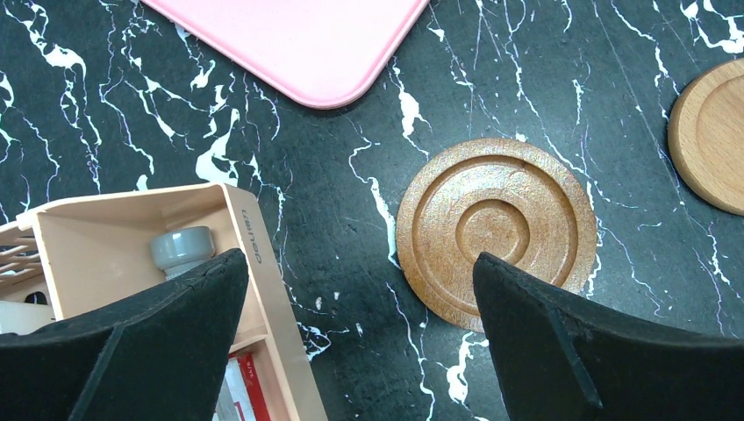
### Verify: TCP axis passes within 4.2 cm of the ringed brown wooden coaster at (497,201). Yes or no?
No.

### What's the forward offset of the ringed brown wooden coaster at (497,201) from the fingertips along the tool axis? Answer in cm.
6.1 cm.

